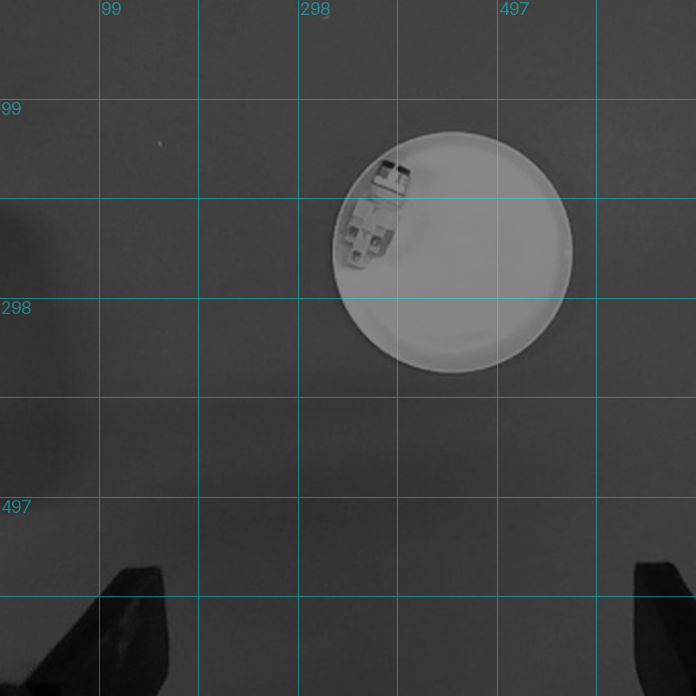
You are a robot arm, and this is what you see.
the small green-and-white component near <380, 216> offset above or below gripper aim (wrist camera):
Up 64 mm.
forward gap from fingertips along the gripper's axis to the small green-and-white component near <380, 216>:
443 mm.
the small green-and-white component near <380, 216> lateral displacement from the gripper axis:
Left 38 mm.
